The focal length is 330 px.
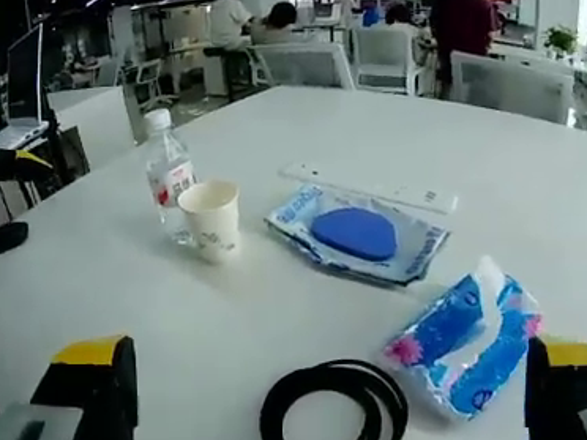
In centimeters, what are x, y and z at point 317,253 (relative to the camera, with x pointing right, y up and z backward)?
(2.8, -3.9, -39.0)

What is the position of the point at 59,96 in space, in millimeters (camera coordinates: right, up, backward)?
(-2106, 1017, -2282)

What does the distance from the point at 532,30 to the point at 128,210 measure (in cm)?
569.6

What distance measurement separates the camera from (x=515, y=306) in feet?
0.816

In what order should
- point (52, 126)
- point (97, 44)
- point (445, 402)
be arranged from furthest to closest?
point (97, 44) > point (52, 126) > point (445, 402)

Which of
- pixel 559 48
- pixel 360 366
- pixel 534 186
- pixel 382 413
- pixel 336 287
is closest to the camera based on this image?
pixel 382 413

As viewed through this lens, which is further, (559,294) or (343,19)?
(343,19)

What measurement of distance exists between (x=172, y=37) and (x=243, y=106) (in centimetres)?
500.9

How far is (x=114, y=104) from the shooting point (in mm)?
1893

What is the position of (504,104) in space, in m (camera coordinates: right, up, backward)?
(0.699, 0.378, -0.912)

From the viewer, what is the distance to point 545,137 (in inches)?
24.86

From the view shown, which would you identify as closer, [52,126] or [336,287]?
[336,287]

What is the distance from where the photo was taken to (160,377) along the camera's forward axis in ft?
0.917

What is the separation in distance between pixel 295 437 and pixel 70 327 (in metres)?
0.295

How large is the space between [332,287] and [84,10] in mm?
6695

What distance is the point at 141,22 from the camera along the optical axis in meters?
4.802

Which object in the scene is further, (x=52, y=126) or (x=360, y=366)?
(x=52, y=126)

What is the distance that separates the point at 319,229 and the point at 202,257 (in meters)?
0.154

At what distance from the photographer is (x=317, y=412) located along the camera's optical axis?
243 millimetres

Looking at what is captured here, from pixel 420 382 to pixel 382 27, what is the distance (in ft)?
8.824

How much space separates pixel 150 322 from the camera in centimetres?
33.8

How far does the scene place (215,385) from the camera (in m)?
0.272

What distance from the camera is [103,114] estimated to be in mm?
1856
